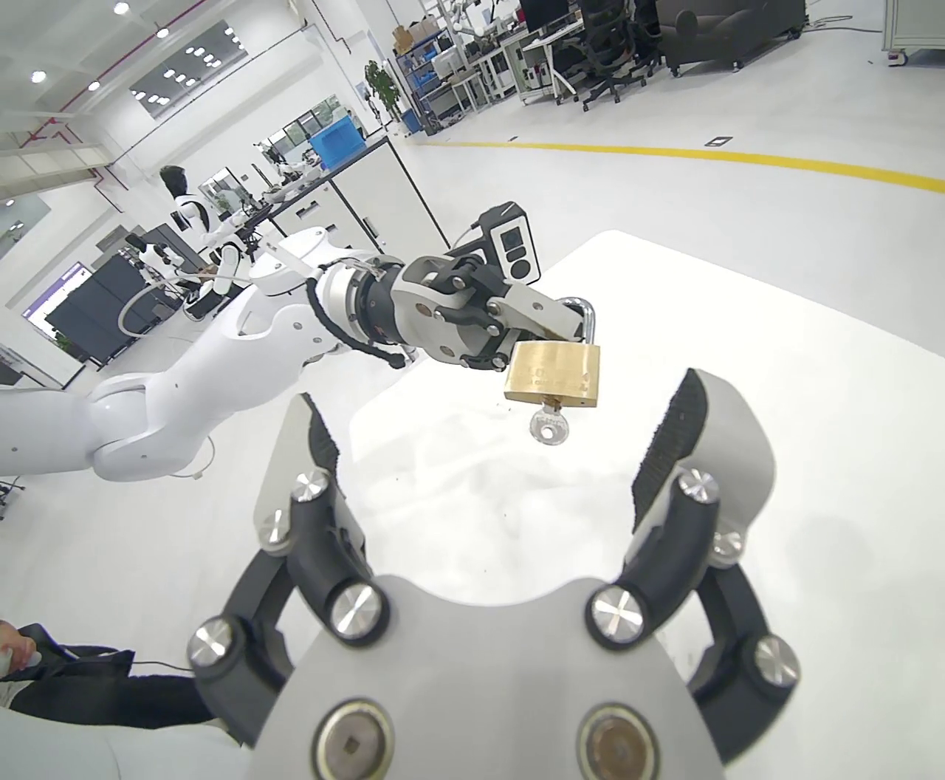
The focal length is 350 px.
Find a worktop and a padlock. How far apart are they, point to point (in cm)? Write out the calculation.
Worktop: at (737, 311), depth ≈ 40.7 cm
Padlock: at (553, 374), depth ≈ 17.2 cm
Gap in the image plane ≈ 28.5 cm
Depth gap = 40.7 − 17.2 = 23.5 cm
Distance = √(gap in the image plane² + depth gap²) = √(28.5² + 23.5²) = 36.9 cm
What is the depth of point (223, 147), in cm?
514.7
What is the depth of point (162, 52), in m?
4.325
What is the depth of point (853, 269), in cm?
112.6
